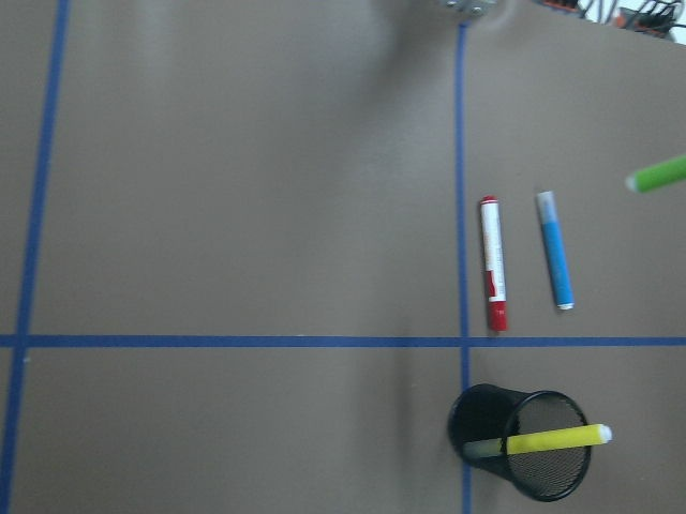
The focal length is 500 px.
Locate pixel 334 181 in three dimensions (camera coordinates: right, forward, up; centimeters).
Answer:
(-0.8, 49.5, 7.7)

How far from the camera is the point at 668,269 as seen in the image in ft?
2.005

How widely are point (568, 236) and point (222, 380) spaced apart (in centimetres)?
41.2

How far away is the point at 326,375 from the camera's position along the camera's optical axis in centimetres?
46.6

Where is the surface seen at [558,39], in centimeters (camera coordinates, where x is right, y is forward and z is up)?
(26.5, 60.8, 27.0)

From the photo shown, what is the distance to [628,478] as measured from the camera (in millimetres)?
553

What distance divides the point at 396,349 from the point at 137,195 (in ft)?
0.918

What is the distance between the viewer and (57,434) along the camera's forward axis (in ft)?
1.296

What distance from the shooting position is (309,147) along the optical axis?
1.615 ft

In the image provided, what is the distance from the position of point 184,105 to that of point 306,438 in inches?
12.85

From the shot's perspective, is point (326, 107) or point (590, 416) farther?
point (590, 416)

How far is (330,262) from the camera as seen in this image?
48.2 centimetres

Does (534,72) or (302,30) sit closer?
(302,30)

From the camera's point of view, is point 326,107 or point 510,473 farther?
point 326,107

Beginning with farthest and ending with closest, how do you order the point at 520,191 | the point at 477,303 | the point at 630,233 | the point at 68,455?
the point at 630,233 → the point at 520,191 → the point at 477,303 → the point at 68,455

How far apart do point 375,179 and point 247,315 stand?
18.8 centimetres

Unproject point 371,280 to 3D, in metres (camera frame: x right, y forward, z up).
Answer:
(0.028, 0.493, -0.021)

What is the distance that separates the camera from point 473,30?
0.570 metres

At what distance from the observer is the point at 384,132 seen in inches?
20.45

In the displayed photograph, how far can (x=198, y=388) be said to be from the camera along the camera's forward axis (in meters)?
0.431

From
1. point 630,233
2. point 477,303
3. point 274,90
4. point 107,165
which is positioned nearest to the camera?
point 107,165

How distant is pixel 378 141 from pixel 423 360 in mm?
228

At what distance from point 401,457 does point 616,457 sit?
10.32 inches
